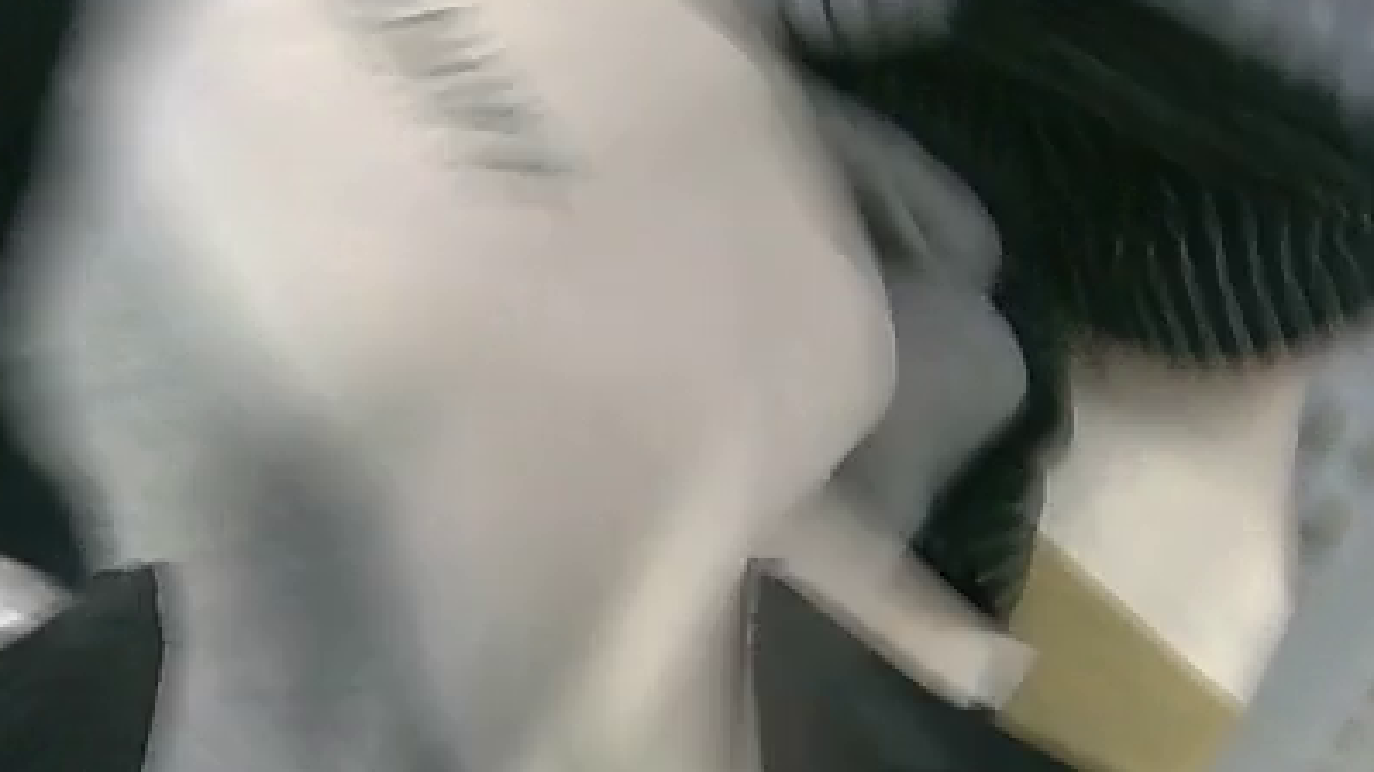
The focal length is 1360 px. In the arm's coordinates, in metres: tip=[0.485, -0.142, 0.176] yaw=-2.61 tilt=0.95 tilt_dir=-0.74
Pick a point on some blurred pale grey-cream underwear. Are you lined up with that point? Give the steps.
Blurred pale grey-cream underwear: at (439, 384)
Where the gripper would land, going straight down: (637, 563)
Offset right in the picture ≈ -0.011 m
Offset up in the picture ≈ 0.026 m
Picture right, in the arm's axes = (cos(yaw), sin(yaw)) = (cos(-2.61), sin(-2.61)) = (-0.862, -0.507)
Picture up, in the arm's axes = (-sin(yaw), cos(yaw)) = (0.507, -0.862)
Move = offset right × picture right + offset up × picture up = -0.011 × (-0.862, -0.507) + 0.026 × (0.507, -0.862) = (0.023, -0.017) m
New position = tip + move = (0.485, -0.142) + (0.023, -0.017) = (0.508, -0.159) m
Length of the move = √(0.023² + (-0.017)²) = 0.029 m
Lined up (within 0.02 m)? 0.029 ≥ 0.02, so no
